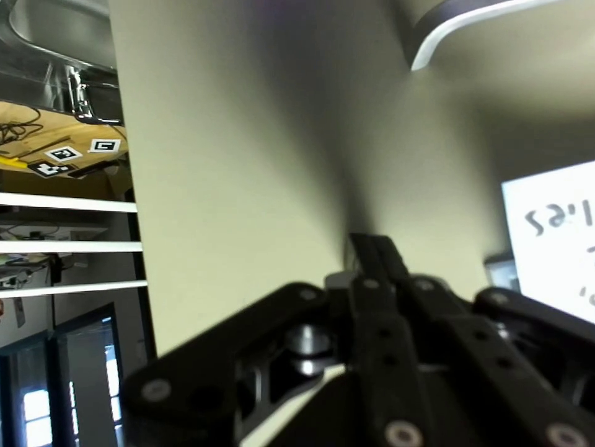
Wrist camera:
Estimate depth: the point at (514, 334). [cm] 11 centimeters.
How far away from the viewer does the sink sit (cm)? 92 centimeters.
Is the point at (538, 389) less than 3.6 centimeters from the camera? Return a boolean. False
